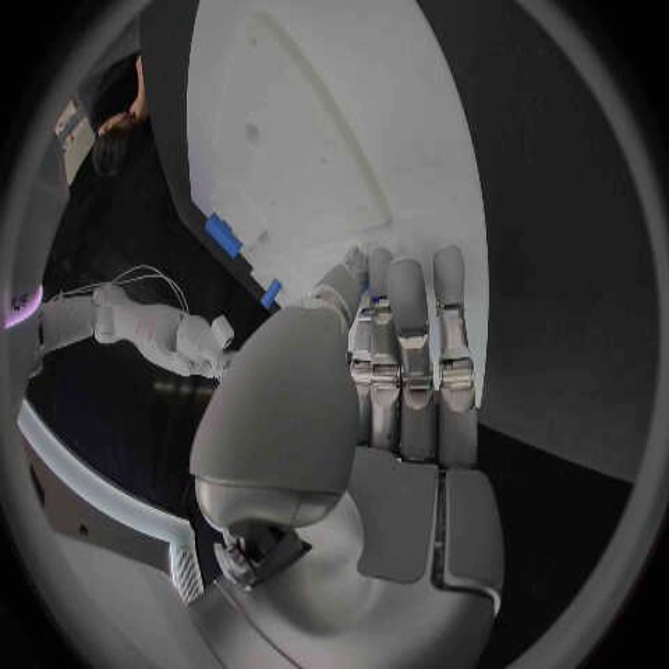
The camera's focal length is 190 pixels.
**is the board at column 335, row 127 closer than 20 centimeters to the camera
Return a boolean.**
True

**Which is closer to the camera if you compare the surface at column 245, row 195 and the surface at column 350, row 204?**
surface at column 350, row 204

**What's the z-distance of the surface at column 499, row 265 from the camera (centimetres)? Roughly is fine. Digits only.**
8

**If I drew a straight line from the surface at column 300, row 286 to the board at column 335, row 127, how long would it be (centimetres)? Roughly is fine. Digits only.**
20

